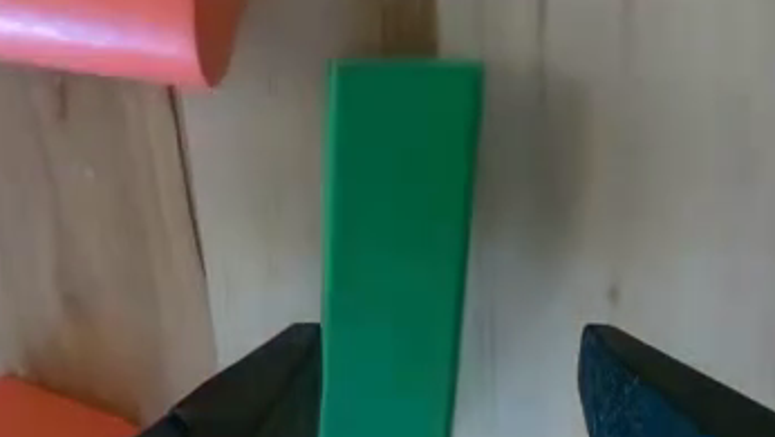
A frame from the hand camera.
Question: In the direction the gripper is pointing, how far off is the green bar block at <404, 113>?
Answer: 7 mm

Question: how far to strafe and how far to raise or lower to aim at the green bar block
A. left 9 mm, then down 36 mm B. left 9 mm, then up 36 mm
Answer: B.

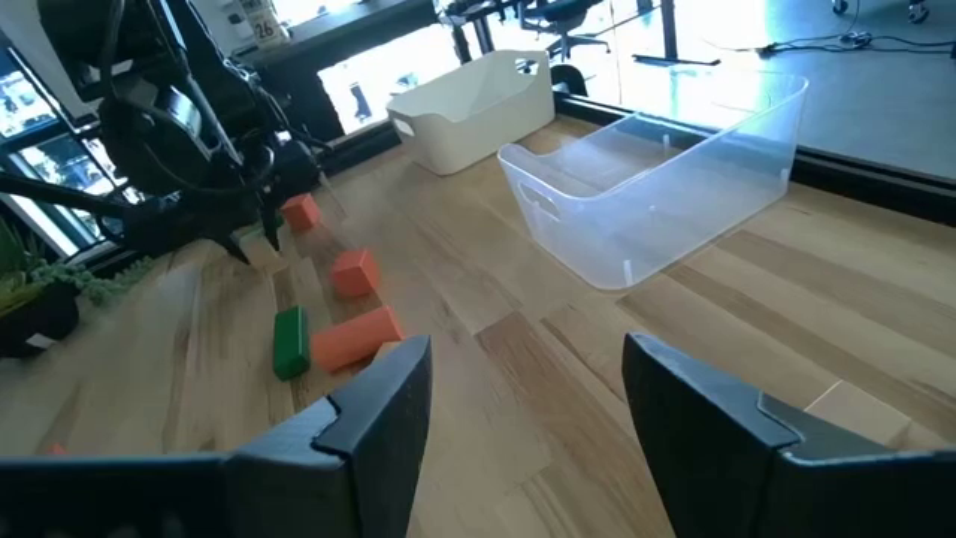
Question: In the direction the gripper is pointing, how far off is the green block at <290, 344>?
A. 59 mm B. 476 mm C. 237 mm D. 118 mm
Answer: C.

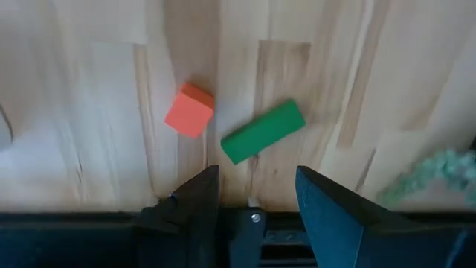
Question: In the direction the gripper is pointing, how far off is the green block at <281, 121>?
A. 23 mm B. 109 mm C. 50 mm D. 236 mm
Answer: B.

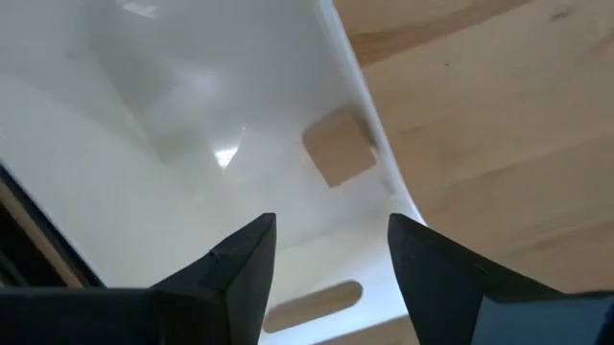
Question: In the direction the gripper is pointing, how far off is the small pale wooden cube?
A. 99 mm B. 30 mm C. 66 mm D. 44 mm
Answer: C.

